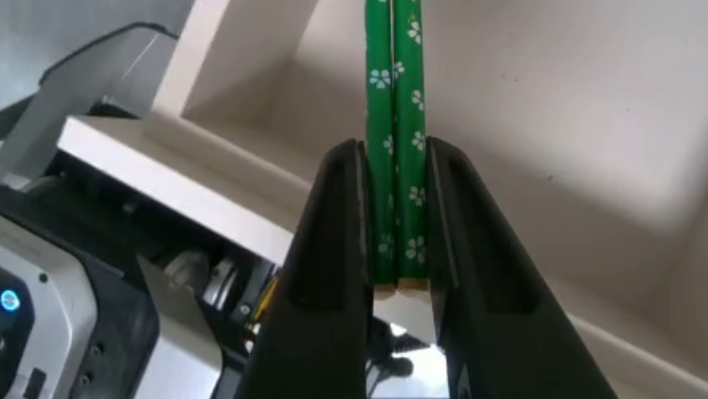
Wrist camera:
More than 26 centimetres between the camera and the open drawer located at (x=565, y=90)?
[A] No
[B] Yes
[B]
